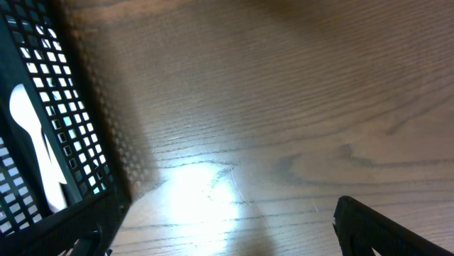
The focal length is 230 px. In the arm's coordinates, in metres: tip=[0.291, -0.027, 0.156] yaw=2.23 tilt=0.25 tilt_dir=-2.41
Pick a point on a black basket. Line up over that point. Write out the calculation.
Black basket: at (40, 62)
Where the gripper would land: (228, 130)
Error right in the image ≈ -0.162 m
Error up in the image ≈ 0.069 m
Image right, in the arm's axes = (cos(yaw), sin(yaw)) = (cos(2.23), sin(2.23)) = (-0.612, 0.790)
Image up, in the arm's axes = (-sin(yaw), cos(yaw)) = (-0.790, -0.612)
Move = error right × image right + error up × image up = -0.162 × (-0.612, 0.790) + 0.069 × (-0.790, -0.612) = (0.045, -0.170) m
Target = tip + move = (0.291, -0.027) + (0.045, -0.170) = (0.336, -0.197) m
Length of the move = √(0.045² + (-0.170)²) = 0.176 m
Lined up before the move (within 0.02 m)? 0.176 ≥ 0.02, so no
